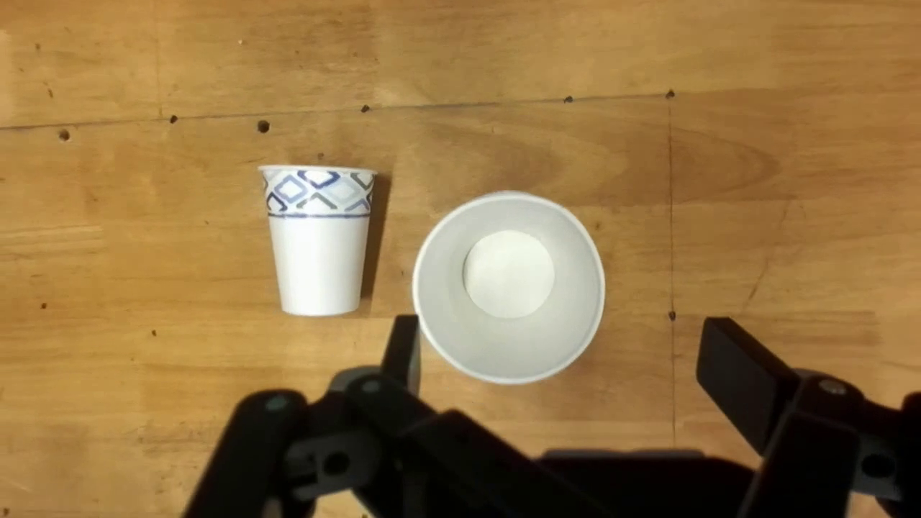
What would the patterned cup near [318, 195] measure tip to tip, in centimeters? 9.5
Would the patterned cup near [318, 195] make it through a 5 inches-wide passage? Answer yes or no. yes
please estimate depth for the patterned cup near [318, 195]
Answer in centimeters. 32.0
